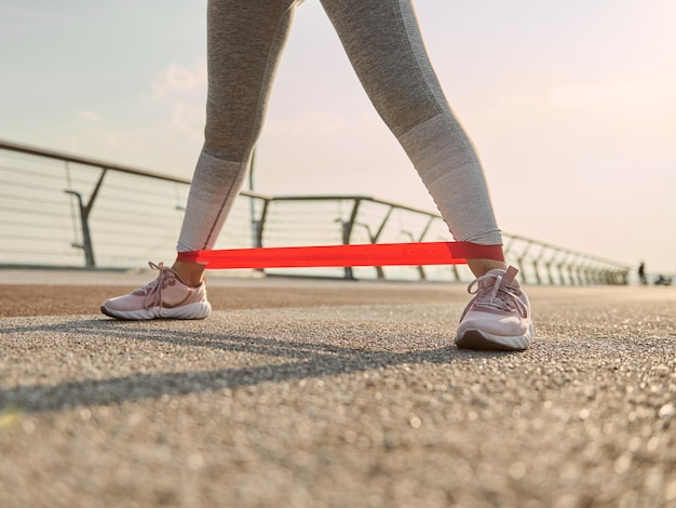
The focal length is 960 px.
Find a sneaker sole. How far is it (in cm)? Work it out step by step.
Location: (162, 312)
Edge pixels: (103, 312), (211, 310)
Span in the image = sqrt((211 - 103)**2 + (312 - 310)**2) = 108 px
Real span ~ 25.0 cm
Distance = focal length * real span / span in the image = 960 * 25.0 / 108 = 222.2 cm
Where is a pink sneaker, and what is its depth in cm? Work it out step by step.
Location: (161, 299)
Edge pixels: (102, 305), (205, 295)
Span in the image = sqrt((205 - 102)**2 + (305 - 295)**2) = 103 px
Real span ~ 24.0 cm
Distance = focal length * real span / span in the image = 960 * 24.0 / 103 = 223.7 cm
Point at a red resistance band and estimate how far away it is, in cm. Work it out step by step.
Location: (347, 255)
Edge pixels: (178, 258), (499, 252)
Span in the image = sqrt((499 - 178)**2 + (258 - 252)**2) = 321 px
Real span ~ 67.9 cm
Distance = focal length * real span / span in the image = 960 * 67.9 / 321 = 203.1 cm
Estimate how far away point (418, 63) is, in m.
1.796
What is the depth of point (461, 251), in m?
1.812
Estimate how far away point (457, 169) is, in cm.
181.2
